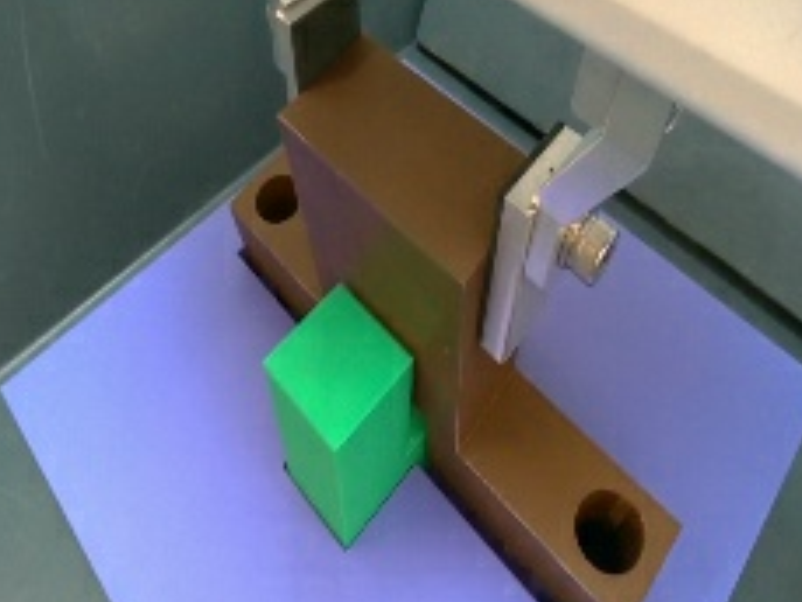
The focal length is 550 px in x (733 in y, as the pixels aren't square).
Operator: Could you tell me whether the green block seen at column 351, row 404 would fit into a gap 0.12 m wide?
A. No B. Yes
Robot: B
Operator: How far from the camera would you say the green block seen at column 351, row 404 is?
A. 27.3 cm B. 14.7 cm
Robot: B
